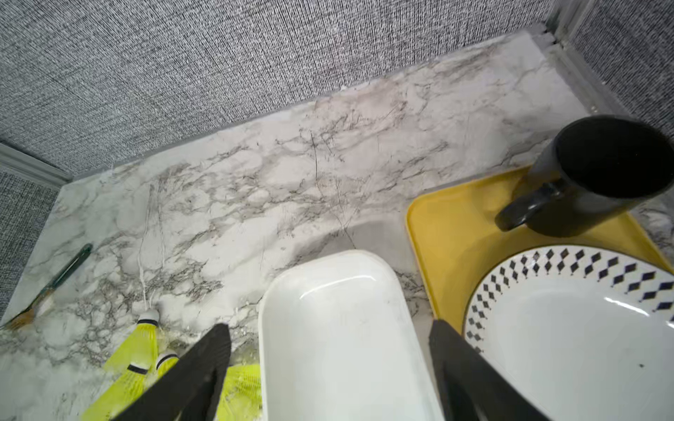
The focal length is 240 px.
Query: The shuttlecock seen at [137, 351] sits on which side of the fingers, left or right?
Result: Left.
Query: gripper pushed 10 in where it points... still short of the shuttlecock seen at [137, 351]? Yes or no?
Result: No.
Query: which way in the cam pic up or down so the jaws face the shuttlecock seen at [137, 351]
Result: Down.
